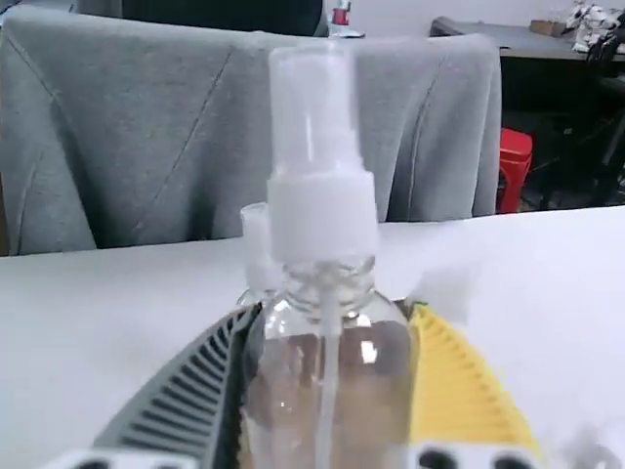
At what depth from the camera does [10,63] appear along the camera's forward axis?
352 mm

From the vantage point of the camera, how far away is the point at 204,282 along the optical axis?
1.336 ft

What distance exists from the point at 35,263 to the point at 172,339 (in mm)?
169

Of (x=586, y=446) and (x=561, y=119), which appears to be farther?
(x=561, y=119)

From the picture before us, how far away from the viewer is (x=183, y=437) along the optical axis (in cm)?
8.0

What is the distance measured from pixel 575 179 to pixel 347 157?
239.1 cm

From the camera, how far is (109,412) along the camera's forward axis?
292 millimetres

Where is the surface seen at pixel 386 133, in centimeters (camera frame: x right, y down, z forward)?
(7.4, -10.2, 44.4)

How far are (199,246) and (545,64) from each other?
1.955 metres

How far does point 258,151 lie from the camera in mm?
415

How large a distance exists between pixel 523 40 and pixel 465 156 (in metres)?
1.706

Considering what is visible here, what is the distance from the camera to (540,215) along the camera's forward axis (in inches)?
21.81

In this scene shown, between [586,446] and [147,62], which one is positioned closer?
[586,446]

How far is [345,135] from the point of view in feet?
0.304

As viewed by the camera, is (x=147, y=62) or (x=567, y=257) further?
(x=567, y=257)

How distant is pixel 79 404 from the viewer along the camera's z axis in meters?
0.295

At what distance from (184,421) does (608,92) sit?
2.114 meters

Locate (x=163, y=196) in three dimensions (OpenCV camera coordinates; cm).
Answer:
(-14.7, -3.8, 43.5)

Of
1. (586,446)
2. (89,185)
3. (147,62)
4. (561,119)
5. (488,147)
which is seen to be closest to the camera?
(586,446)

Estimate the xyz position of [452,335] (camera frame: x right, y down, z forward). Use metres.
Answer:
(0.034, 0.025, 0.109)

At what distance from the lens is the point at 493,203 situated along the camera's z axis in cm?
56.9

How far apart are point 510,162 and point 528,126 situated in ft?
1.973

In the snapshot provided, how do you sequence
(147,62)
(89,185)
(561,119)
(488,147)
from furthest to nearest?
(561,119) > (488,147) > (89,185) > (147,62)
